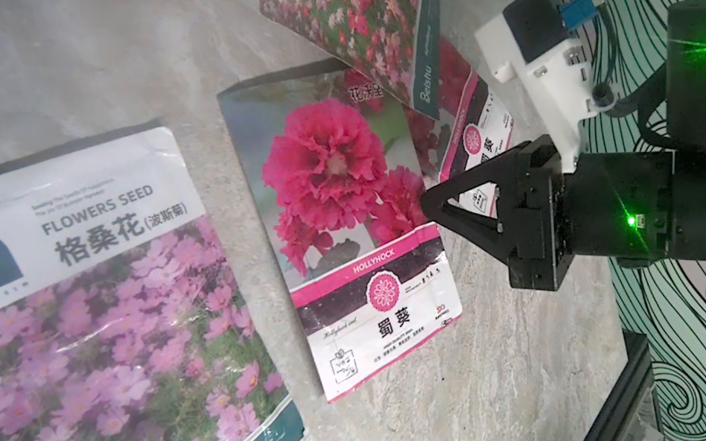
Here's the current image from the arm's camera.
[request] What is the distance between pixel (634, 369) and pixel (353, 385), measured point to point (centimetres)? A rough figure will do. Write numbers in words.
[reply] Forty-six centimetres
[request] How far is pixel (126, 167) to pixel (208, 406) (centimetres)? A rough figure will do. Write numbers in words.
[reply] Eleven centimetres
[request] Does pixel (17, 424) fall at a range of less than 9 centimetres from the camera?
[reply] No
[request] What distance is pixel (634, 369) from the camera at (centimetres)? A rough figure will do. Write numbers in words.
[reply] Fifty-nine centimetres
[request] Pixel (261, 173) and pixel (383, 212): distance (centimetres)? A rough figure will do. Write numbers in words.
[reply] Nine centimetres
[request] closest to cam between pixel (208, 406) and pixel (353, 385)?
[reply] Pixel (208, 406)
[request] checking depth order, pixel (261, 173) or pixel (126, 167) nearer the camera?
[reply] Pixel (126, 167)
